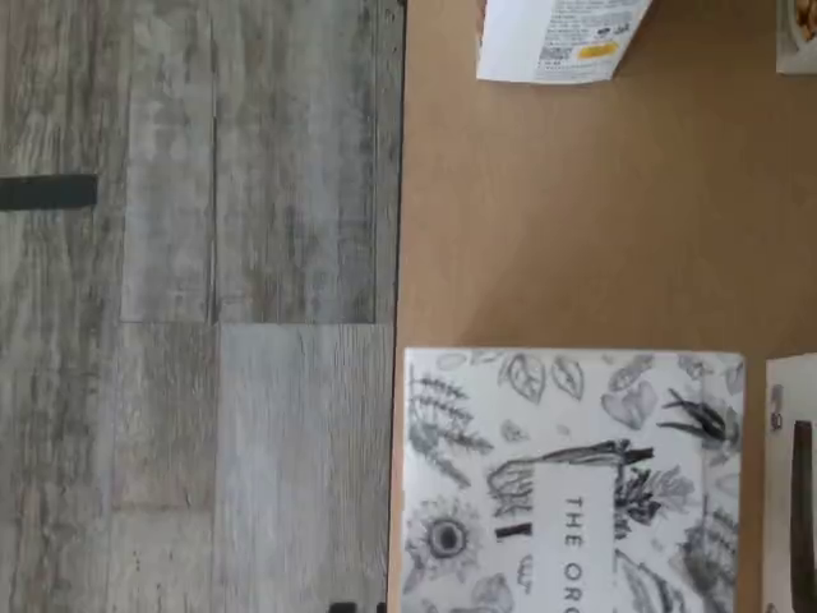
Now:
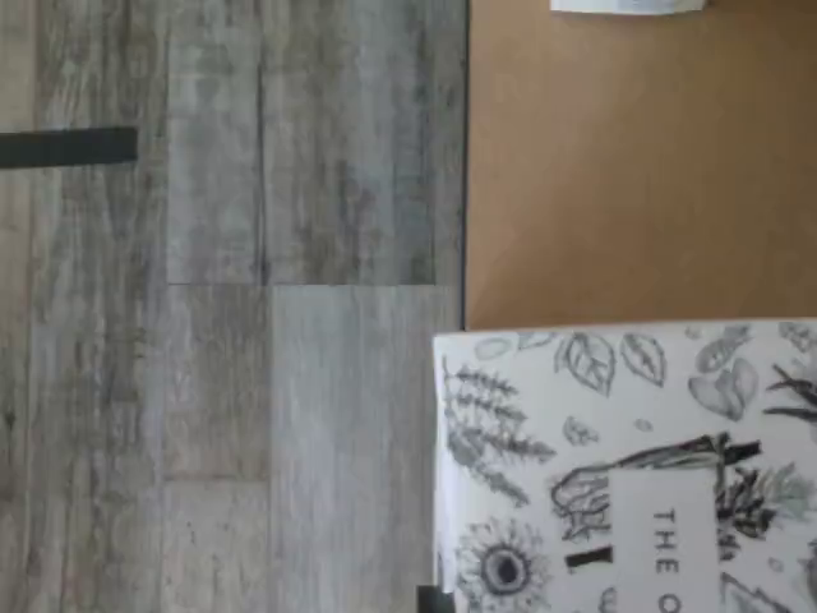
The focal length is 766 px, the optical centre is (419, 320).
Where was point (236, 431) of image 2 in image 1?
[184, 462]
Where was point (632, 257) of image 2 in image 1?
[547, 297]
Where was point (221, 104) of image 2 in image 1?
[178, 153]
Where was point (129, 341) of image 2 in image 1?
[83, 376]
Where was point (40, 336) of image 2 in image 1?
out of view
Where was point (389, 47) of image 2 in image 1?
[336, 105]
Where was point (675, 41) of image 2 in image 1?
[585, 105]
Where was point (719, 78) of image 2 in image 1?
[623, 138]
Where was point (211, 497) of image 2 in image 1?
[157, 526]
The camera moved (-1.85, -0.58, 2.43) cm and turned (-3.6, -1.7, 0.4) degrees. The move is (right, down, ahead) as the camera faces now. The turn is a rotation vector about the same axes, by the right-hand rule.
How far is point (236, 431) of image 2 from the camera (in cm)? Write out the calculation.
In image 1: (184, 462)
Lens distortion: small
Corrected for the turn = (184, 462) rotated by (3.6, 1.7, -0.4) degrees = (212, 413)
Parallax in x = 212 - 236 = -24 px
Pixels from centre = 212 - 419 = -207 px
Depth = (focal length · move right - pixels from centre · move ahead) / parallax = (766 · (-1.85) - (-207) · 2.43) / (-24) = (-1417.1 - (-503.01)) / (-24) = -914.09 / (-24) = 38.1 cm
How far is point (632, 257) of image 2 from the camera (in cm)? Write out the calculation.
In image 1: (547, 297)
Lens distortion: small
Corrected for the turn = (547, 297) rotated by (3.6, 1.7, -0.4) degrees = (571, 247)
Parallax in x = 571 - 632 = -61 px
Pixels from centre = 571 - 419 = 152 px
Depth = (focal length · move right - pixels from centre · move ahead) / parallax = (766 · (-1.85) - 152 · 2.43) / (-61) = (-1417.1 - 369.36) / (-61) = -1786.46 / (-61) = 29.3 cm
